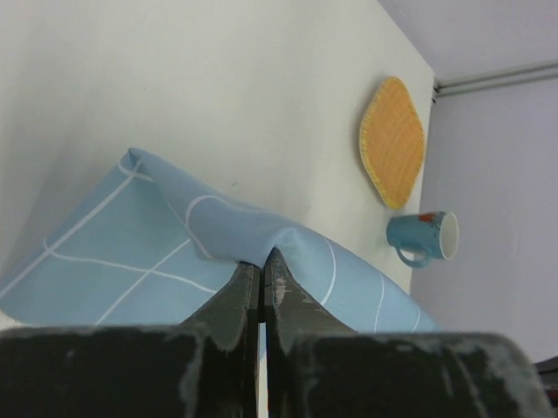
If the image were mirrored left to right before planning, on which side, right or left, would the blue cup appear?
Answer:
Left.
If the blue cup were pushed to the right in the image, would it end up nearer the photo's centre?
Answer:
No.
